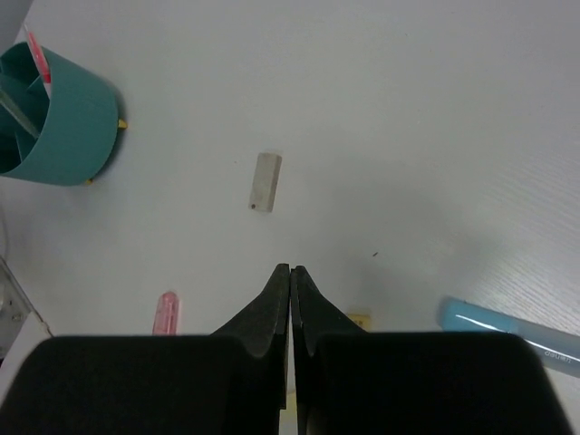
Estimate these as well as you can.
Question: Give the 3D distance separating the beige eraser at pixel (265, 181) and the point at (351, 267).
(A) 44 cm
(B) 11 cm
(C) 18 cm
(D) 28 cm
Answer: (B)

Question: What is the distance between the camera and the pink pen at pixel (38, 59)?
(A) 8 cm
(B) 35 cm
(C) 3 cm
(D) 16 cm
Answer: (B)

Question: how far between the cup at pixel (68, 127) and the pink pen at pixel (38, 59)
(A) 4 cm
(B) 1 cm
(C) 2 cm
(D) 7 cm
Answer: (D)

